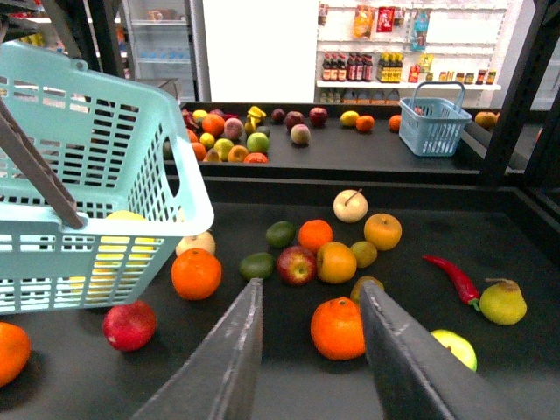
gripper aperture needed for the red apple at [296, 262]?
7.8 cm
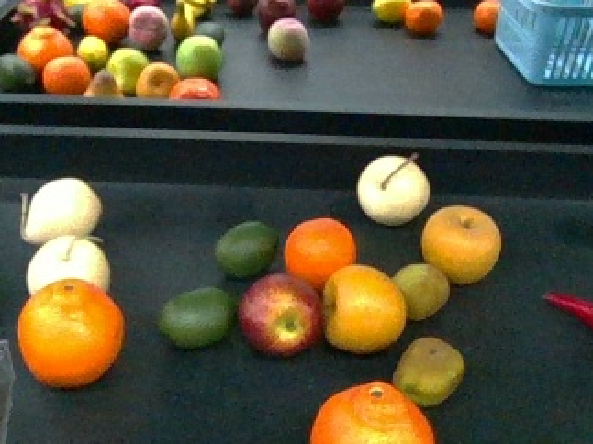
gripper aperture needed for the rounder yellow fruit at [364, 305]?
7.8 cm
